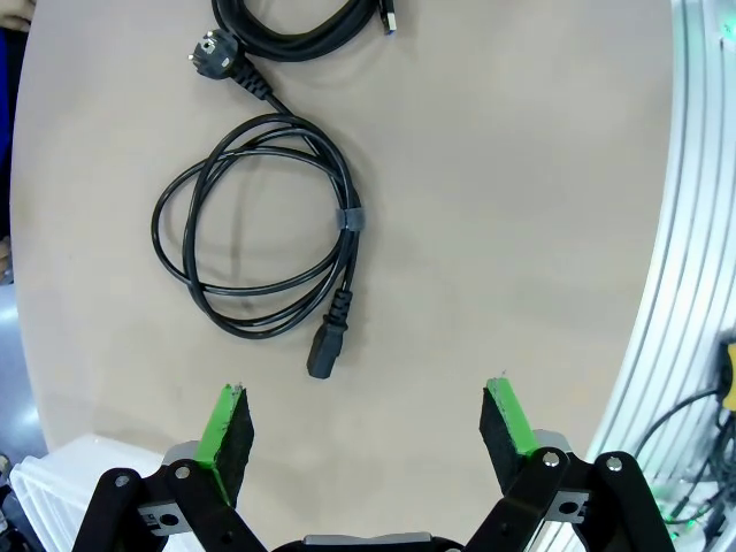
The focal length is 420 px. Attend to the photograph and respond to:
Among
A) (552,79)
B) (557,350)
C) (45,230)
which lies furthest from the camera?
(45,230)

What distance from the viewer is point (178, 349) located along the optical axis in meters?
0.328

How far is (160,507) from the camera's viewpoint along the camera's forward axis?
8.5 cm

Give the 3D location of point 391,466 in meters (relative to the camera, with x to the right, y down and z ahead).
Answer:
(0.021, 0.151, 0.323)

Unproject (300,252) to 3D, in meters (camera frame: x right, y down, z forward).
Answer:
(-0.046, -0.022, 0.291)

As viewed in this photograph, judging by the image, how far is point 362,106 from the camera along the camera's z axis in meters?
0.260

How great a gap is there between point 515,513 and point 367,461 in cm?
27.1

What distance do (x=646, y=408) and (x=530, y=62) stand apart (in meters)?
0.435

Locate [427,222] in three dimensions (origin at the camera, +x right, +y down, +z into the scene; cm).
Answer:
(4.0, -4.1, 27.2)

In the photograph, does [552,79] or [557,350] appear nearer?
[552,79]

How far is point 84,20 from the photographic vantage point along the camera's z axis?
0.879 ft

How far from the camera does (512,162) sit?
25.4cm

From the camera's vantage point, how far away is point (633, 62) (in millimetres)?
221

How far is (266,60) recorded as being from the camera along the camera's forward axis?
0.260 m

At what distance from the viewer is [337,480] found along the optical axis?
33.6cm

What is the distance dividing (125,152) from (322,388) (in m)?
0.251

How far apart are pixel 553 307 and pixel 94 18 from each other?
1.512 ft

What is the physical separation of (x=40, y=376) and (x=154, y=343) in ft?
0.694

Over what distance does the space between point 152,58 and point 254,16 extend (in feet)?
0.307

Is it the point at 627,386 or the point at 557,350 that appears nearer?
the point at 557,350

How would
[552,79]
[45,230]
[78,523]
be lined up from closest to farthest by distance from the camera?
[552,79]
[45,230]
[78,523]

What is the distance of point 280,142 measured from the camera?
0.895ft

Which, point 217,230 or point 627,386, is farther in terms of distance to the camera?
point 627,386
